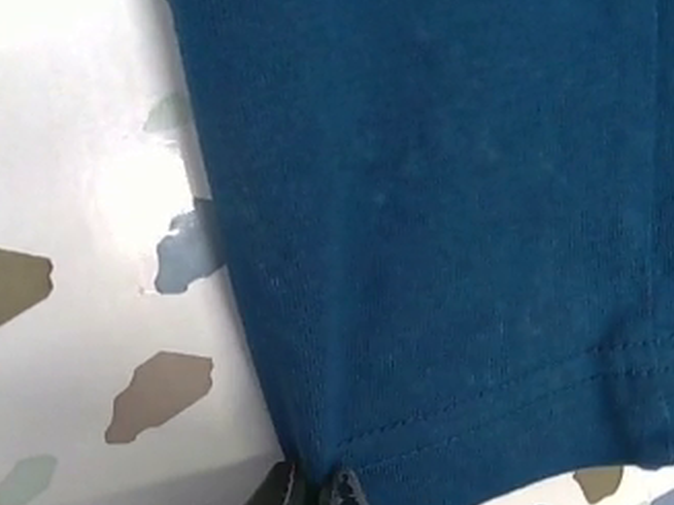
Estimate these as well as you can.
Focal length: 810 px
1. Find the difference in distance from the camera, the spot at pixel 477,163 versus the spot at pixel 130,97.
Estimated 1 inch.
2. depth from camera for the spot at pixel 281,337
5 inches.
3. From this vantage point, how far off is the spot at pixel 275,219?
5 inches or so.
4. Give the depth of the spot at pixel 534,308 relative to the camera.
Depth: 6 inches.
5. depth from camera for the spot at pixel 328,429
Roughly 6 inches.
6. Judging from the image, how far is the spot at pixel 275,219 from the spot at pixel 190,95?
Approximately 1 inch.
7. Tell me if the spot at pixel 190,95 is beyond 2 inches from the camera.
yes
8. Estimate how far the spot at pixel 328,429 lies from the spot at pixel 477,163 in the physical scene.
Roughly 2 inches.
